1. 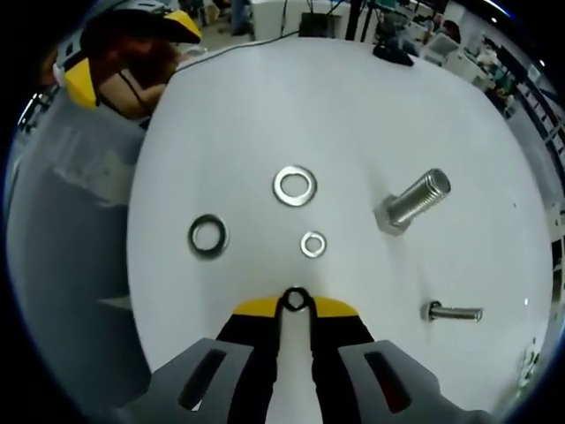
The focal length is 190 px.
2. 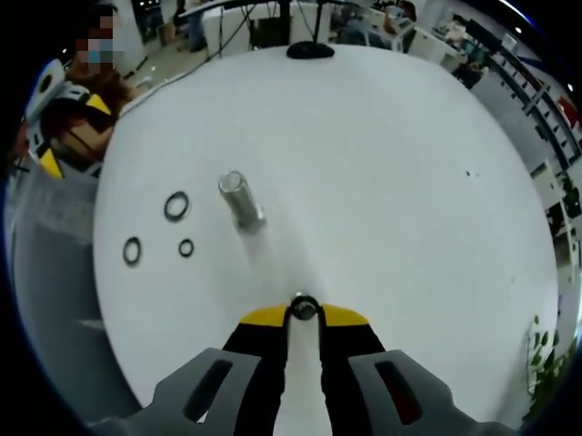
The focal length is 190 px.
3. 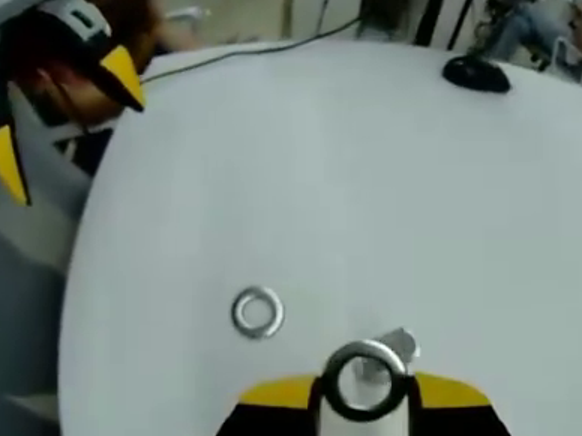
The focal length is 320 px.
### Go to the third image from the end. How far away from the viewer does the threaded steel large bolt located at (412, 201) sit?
Looks like 10.1 cm.

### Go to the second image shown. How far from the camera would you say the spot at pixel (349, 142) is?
I'd estimate 22.0 cm.

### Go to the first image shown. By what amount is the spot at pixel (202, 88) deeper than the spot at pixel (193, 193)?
Something like 5.7 cm.

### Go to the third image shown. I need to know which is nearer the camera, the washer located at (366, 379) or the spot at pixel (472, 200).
Looks like the washer located at (366, 379).

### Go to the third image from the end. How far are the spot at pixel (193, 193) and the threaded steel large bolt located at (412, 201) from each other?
About 17.2 cm, straight-line.

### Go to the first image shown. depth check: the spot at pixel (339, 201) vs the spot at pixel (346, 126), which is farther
The spot at pixel (346, 126).

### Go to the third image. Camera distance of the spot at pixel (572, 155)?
It's 30.0 cm away.

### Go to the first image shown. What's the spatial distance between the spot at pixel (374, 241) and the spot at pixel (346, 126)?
Somewhere around 12.1 cm.

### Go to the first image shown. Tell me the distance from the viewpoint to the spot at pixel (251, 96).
The depth is 19.4 cm.

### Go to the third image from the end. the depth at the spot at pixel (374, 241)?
About 13.7 cm from the camera.

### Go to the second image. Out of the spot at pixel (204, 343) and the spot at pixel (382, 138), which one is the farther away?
That's the spot at pixel (382, 138).

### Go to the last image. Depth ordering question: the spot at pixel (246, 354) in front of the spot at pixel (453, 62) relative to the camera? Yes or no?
Yes.

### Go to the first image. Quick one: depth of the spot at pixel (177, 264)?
That's 13.1 cm.

